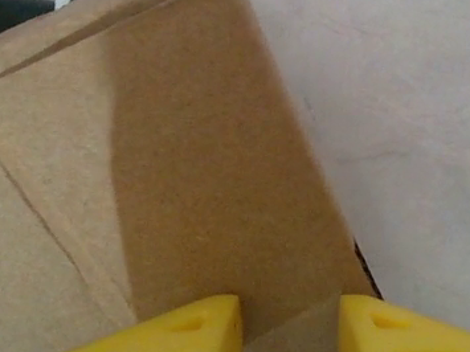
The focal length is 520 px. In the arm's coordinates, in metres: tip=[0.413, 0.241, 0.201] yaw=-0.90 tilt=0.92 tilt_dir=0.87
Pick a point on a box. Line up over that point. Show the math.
Box: at (154, 152)
Spot straight below the gripper: (288, 323)
Error right in the image ~ -0.016 m
Error up in the image ~ 0.025 m
Image right, in the arm's axes = (cos(yaw), sin(yaw)) = (cos(-0.90), sin(-0.90)) = (0.622, -0.783)
Image up, in the arm's axes = (-sin(yaw), cos(yaw)) = (0.783, 0.622)
Move = error right * image right + error up * image up = -0.016 * (0.622, -0.783) + 0.025 * (0.783, 0.622) = (0.010, 0.028) m
New position = tip + move = (0.413, 0.241) + (0.010, 0.028) = (0.423, 0.269) m
Length of the move = sqrt(0.010**2 + 0.028**2) = 0.030 m
Lined up already (within 0.02 m)? 0.030 >= 0.02, so no
